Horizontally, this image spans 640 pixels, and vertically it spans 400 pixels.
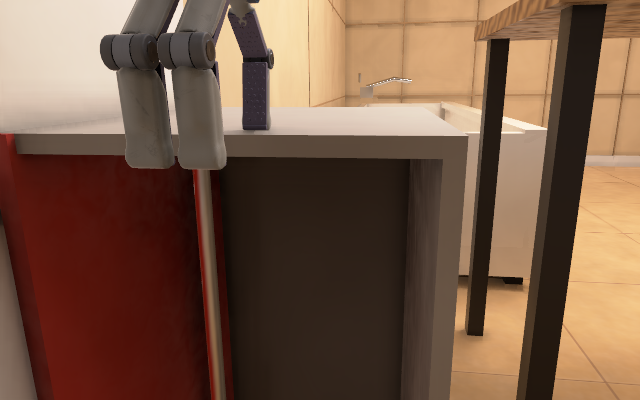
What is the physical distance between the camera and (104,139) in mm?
321

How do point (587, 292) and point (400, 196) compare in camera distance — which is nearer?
point (400, 196)

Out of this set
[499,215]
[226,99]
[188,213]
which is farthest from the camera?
[499,215]

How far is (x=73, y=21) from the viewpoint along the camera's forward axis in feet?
1.37

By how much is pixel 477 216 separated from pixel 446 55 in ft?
9.81

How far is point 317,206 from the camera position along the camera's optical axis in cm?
67.3

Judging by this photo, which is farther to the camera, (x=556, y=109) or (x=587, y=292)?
(x=587, y=292)

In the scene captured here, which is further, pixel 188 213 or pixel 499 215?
pixel 499 215

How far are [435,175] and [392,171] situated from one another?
0.32 meters

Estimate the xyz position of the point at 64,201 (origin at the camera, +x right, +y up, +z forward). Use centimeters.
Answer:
(-21.4, -0.1, 37.8)

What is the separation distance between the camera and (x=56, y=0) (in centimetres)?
39.5

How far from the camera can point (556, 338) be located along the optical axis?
0.75 meters

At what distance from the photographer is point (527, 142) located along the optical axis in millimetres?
1459

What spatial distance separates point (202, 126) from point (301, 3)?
183.2 centimetres

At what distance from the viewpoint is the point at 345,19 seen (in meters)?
3.88

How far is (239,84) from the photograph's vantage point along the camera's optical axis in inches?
42.81

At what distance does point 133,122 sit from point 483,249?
3.870ft

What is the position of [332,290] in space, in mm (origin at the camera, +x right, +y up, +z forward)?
(20, -141, 704)

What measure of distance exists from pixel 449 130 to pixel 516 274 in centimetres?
142.2

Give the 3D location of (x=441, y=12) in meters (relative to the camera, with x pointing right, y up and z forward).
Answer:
(1.015, 1.566, 3.763)

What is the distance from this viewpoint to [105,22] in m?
0.46

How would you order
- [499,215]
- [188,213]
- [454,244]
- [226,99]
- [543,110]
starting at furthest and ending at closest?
[543,110]
[499,215]
[226,99]
[188,213]
[454,244]

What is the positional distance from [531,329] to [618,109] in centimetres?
381.0
